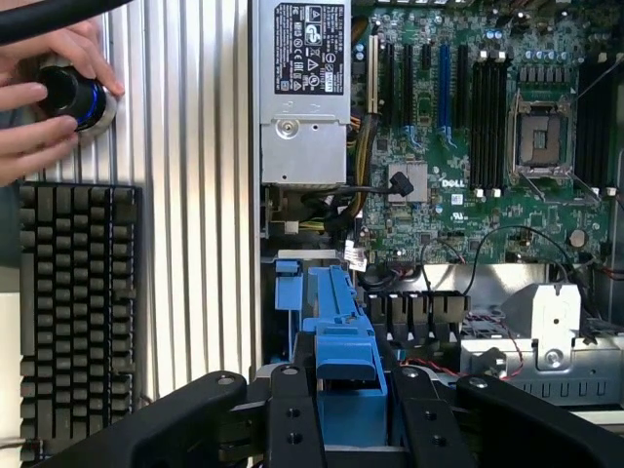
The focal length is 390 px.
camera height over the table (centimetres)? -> The camera is 45.8 cm above the table.
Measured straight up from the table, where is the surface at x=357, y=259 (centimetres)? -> Relative to the table, the height of the surface at x=357, y=259 is 8.0 cm.
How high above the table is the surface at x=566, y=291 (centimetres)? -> Measured up from the table, the surface at x=566, y=291 is at 9.4 cm.
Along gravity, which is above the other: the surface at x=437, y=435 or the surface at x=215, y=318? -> The one that's higher is the surface at x=437, y=435.
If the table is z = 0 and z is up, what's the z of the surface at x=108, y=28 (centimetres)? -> Relative to the table, the height of the surface at x=108, y=28 is 0.0 cm.
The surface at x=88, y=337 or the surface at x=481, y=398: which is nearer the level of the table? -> The one that's lower is the surface at x=88, y=337.
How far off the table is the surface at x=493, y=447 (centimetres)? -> Relative to the table, the height of the surface at x=493, y=447 is 36.6 cm.
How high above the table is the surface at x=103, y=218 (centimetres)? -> Relative to the table, the height of the surface at x=103, y=218 is 4.1 cm.
